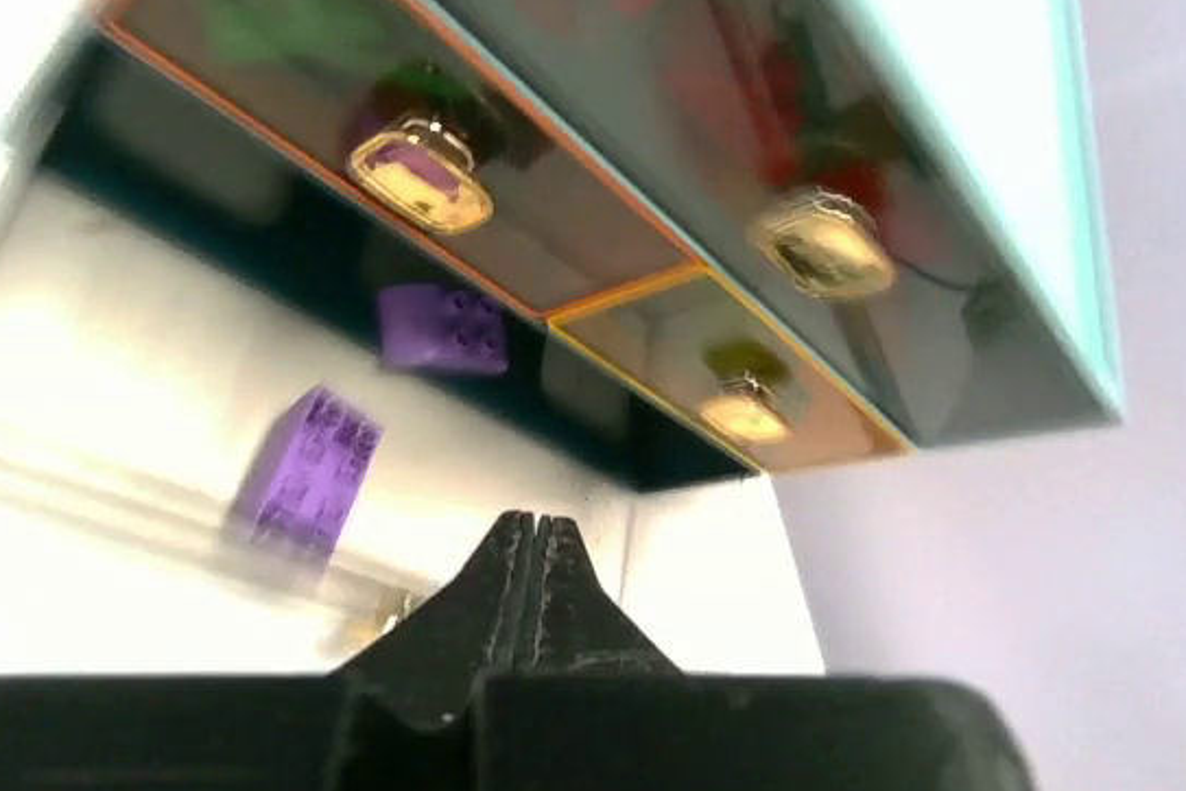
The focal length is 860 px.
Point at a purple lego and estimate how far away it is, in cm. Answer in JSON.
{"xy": [446, 331], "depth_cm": 36.2}
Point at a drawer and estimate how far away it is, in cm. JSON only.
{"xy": [247, 5], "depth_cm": 20.2}
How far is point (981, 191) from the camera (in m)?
0.24
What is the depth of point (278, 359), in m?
0.33
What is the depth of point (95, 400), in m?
0.28
